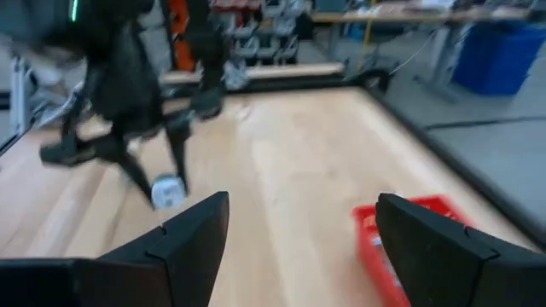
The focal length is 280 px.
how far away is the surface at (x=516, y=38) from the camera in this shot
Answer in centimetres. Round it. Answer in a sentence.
In this image, the depth of the surface at (x=516, y=38) is roughly 243 centimetres.
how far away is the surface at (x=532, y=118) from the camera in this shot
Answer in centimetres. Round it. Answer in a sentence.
In this image, the depth of the surface at (x=532, y=118) is roughly 237 centimetres.
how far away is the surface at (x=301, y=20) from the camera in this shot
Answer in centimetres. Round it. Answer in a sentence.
In this image, the depth of the surface at (x=301, y=20) is roughly 207 centimetres.
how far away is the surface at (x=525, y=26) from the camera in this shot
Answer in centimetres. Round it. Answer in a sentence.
In this image, the depth of the surface at (x=525, y=26) is roughly 258 centimetres.
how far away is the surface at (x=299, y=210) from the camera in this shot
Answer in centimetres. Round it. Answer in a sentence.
In this image, the depth of the surface at (x=299, y=210) is roughly 37 centimetres.
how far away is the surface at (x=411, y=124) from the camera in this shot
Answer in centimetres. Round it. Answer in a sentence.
In this image, the depth of the surface at (x=411, y=124) is roughly 52 centimetres.
